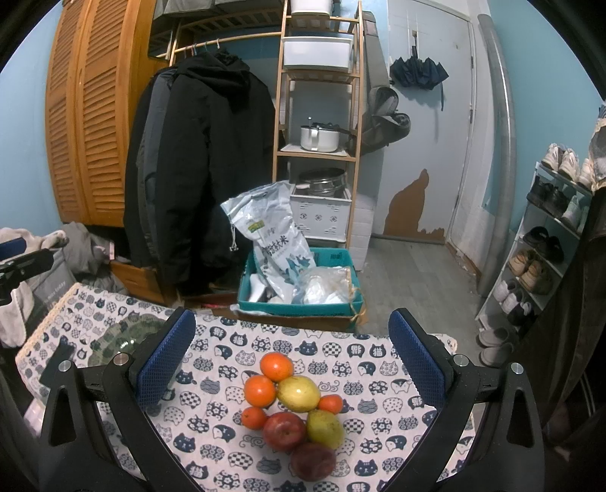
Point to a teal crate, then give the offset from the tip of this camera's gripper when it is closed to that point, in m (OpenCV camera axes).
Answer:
[299, 282], offset (0.017, 0.072, 0.552)

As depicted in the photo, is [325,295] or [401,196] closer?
[325,295]

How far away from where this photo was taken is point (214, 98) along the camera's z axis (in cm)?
59.1

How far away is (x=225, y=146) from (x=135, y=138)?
339mm

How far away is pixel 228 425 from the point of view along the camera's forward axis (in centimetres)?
31.2

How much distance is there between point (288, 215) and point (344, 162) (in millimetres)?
477

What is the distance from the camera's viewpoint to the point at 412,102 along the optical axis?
1.201m

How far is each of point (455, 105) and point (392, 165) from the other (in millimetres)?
718

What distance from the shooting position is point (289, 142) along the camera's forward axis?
3.325ft

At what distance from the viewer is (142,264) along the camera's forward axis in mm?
740

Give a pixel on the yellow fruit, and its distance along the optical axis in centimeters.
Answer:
(299, 393), 33.8 centimeters

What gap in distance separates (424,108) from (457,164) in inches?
19.33

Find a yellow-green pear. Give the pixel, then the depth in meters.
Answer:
(325, 429), 0.278 meters

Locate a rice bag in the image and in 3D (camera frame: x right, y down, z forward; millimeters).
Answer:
[272, 239], at (-62, -17, 695)

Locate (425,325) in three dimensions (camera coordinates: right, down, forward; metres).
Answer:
(0.661, 0.400, 0.981)

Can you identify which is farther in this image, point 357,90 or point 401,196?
point 401,196

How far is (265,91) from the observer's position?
840mm

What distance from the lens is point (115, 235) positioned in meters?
0.979

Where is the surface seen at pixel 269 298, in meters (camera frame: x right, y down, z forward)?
(-0.075, 0.168, 0.721)

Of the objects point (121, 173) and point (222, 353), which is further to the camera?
point (121, 173)

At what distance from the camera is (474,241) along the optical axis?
1344mm
